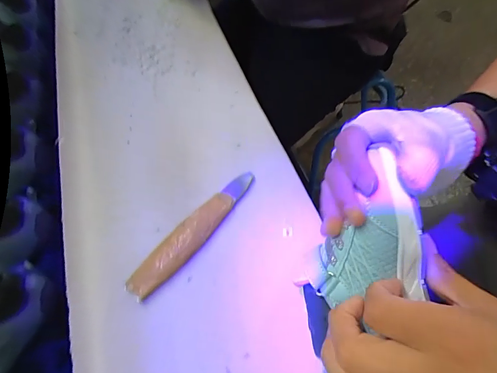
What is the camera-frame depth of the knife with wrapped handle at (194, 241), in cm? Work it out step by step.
Edges: (131, 294), (253, 173)
Real span parallel to the image plane: about 17.4 cm
Span in pixels = sqrt((253 - 131)^2 + (294 - 173)^2) = 172 px
Focal length: about 340 px
Depth = focal length * real span / span in pixels = 340 * 17.4 / 172 = 34.4 cm
